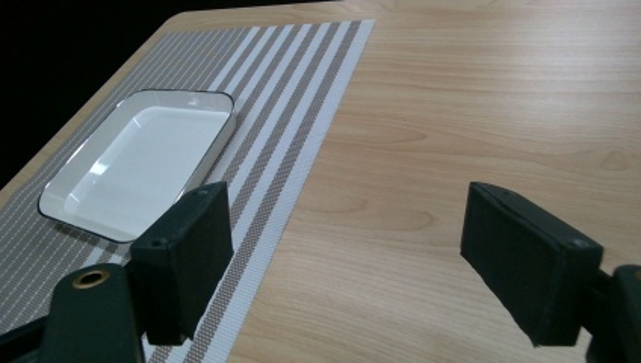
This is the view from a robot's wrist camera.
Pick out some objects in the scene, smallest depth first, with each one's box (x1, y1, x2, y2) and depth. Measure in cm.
white enamel tray: [38, 91, 236, 242]; 30.6 cm
gray striped placemat: [0, 20, 373, 361]; 30.6 cm

